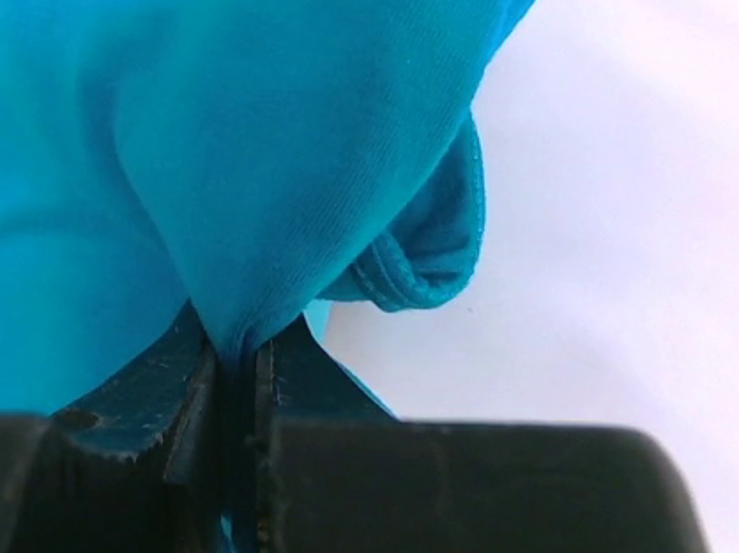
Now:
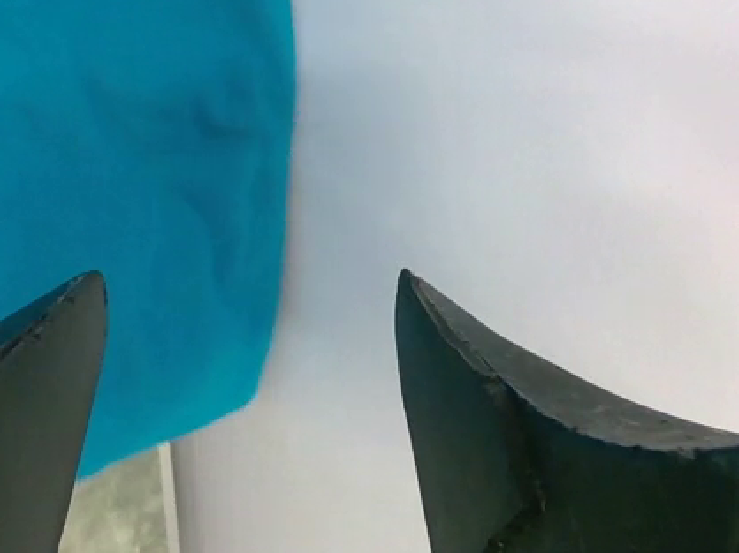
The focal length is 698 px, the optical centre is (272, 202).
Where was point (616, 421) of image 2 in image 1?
on the gripper
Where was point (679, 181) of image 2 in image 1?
[640, 231]
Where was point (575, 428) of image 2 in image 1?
on the gripper
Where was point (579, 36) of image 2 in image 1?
[590, 147]
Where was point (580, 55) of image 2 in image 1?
[590, 157]
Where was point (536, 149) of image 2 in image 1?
[561, 210]
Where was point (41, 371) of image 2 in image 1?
on the gripper
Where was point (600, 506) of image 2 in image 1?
on the gripper
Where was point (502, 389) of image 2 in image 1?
on the gripper
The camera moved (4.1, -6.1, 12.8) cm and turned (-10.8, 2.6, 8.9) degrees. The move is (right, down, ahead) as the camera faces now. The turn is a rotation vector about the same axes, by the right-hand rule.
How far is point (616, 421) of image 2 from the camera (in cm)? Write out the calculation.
In image 1: it moves with the camera, so can't triangulate
Depth by eye ≈ 7.1 cm
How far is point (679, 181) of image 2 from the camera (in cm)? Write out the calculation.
In image 1: (640, 231)
Lens distortion: small
With the camera's turn undone = (640, 231) rotated by (10.8, -2.6, -8.9) degrees = (596, 45)
Shift in y = 45 - 181 = -136 px
Pixels from centre = 45 - 202 = -157 px
Depth = (focal length · move down - pixels from centre · move ahead) / shift = (698 · (-6.1) - (-157) · 12.8) / (-136) = (-4257.8 - (-2009.6)) / (-136) = -2248.2 / (-136) = 16.5 cm
